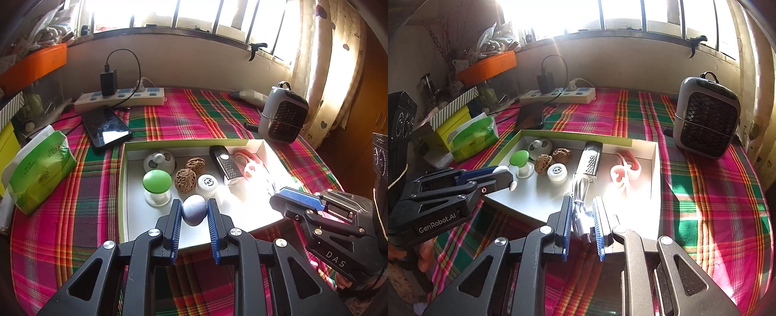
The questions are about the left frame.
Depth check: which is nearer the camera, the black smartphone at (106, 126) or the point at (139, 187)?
The point at (139, 187).
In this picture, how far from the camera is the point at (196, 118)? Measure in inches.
Roughly 13.1in.
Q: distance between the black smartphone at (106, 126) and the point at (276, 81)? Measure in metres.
Roughly 0.692m.
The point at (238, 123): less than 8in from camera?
No.
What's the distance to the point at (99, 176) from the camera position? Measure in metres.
Roughly 0.186m.
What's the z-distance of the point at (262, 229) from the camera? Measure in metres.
Roughly 0.151m.
